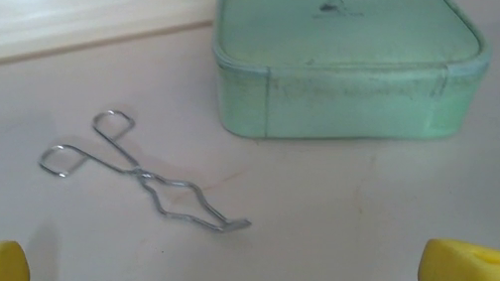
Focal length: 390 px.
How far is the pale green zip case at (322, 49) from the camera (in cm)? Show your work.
Real size ≈ 24.6 cm
Endpoints: (213, 49), (489, 51)
Size in the image = √((489 − 213)² + (51 − 49)²) = 276 px
Distance = focal length × real size ÷ size in the image = 390 × 24.6 ÷ 276 = 34.8 cm
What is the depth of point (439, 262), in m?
0.09
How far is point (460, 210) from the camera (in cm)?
32.4
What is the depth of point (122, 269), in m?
0.30
